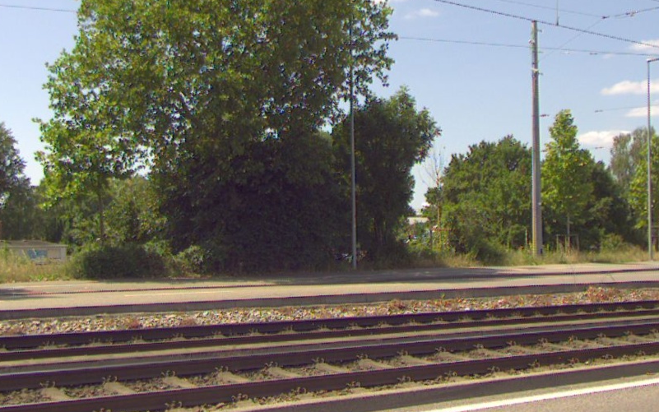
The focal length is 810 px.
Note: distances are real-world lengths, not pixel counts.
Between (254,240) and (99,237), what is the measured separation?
602cm

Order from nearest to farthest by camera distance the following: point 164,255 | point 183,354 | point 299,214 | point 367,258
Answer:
1. point 183,354
2. point 164,255
3. point 299,214
4. point 367,258

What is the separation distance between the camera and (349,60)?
31662mm

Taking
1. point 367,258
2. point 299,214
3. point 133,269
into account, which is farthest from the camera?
point 367,258

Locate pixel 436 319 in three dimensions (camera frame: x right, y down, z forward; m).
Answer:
(1.68, 1.76, 13.27)

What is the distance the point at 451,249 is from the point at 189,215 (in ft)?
42.3

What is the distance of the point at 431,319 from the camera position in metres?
13.3

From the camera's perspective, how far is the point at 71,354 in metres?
8.59

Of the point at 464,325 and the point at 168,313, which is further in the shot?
the point at 168,313

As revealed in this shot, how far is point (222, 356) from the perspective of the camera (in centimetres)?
899

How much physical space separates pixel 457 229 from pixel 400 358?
30.0 metres

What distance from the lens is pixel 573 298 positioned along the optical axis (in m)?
17.7

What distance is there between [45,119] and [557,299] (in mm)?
17488

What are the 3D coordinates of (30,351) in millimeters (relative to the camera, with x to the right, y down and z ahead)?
(-3543, 1662, 9249)

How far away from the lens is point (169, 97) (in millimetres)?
28043

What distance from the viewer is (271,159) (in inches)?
1175

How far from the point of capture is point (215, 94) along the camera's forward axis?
2631cm

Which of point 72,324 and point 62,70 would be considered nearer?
point 72,324

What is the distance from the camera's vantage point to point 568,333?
12.5m

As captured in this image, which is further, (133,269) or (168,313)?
(133,269)

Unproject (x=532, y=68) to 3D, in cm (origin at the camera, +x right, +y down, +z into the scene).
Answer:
(1057, -696, 4461)

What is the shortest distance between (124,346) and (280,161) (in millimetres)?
21003

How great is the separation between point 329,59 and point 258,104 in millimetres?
3037
